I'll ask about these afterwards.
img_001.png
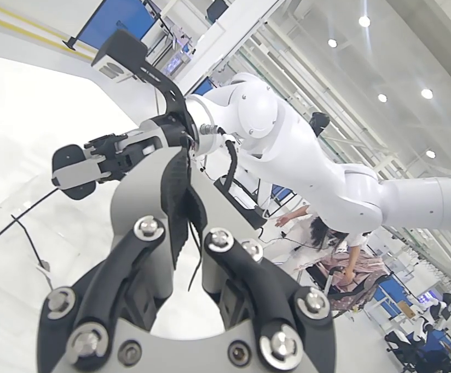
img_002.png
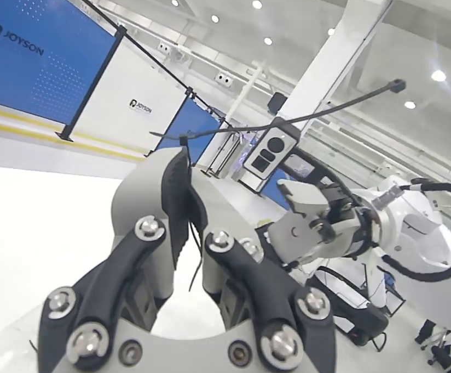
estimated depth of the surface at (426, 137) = 5.22 metres
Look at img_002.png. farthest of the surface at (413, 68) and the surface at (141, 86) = the surface at (413, 68)
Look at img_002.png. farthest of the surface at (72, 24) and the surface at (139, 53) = the surface at (139, 53)
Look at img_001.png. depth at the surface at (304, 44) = 5.31 metres
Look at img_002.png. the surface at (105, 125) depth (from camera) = 2.73 metres
